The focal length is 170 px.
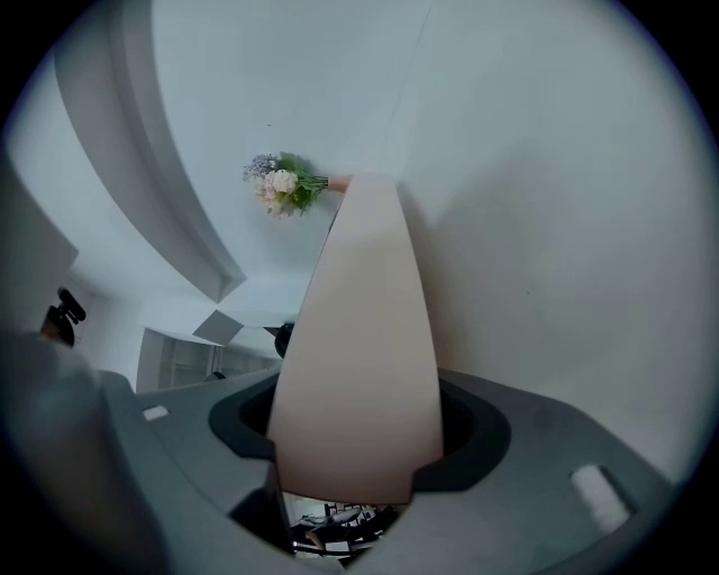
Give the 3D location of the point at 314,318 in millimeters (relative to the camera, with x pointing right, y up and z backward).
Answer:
(-27, -20, -98)

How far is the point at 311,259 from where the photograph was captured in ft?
2.60

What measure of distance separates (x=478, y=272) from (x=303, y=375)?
0.503ft

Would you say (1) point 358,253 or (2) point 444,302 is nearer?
(1) point 358,253

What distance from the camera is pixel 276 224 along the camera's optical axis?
566 mm

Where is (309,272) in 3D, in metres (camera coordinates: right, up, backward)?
(-0.270, 0.067, -0.893)

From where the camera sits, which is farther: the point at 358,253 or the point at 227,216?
the point at 227,216

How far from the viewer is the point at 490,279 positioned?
11.7 centimetres

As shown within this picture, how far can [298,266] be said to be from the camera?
0.84 metres

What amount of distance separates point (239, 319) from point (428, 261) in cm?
119.9

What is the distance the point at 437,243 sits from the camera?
0.616ft

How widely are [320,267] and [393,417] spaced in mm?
100

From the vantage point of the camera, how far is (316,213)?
549 mm

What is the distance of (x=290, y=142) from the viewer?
1.067ft

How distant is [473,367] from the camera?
124 millimetres

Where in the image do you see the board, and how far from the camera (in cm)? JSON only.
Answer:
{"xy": [361, 347], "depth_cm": 9.1}

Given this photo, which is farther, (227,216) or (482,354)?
(227,216)

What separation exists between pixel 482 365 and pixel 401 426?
0.319ft
